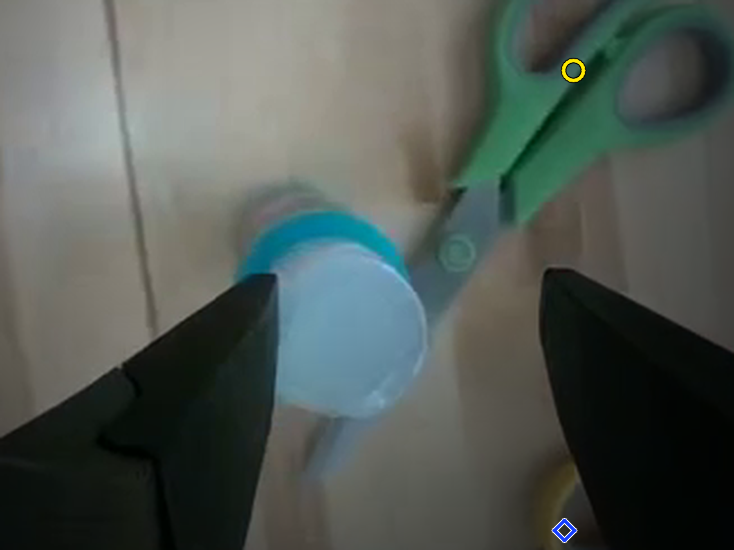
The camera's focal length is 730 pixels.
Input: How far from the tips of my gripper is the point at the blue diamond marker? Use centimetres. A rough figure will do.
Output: 15 centimetres
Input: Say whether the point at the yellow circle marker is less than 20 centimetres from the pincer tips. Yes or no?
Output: yes
